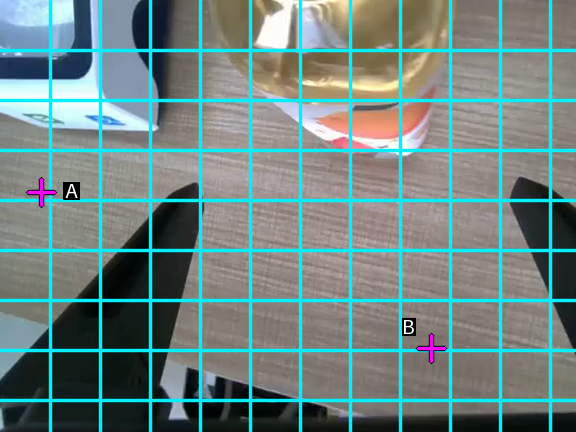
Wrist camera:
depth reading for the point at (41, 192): 26.7 centimeters
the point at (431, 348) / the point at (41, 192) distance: 25.9 centimeters
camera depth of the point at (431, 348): 20.8 centimeters
